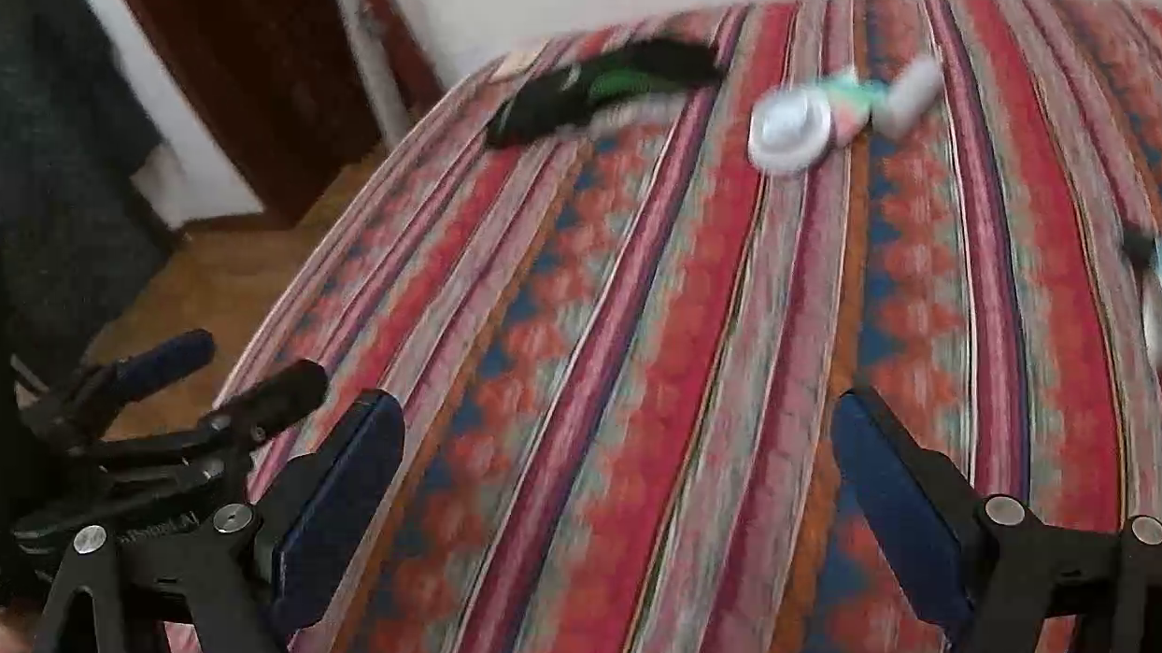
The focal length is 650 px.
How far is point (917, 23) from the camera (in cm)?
49.9
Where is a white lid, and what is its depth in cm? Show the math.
Pixel: (788, 119)
Opposite edges: (749, 131), (832, 131)
Size in pixels = 832 - 749 = 83 px
Actual size: about 5.5 cm
Depth = focal length * actual size / size in pixels = 650 * 5.5 / 83 = 43.1 cm
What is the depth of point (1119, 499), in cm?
19.8
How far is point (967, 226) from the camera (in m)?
0.331
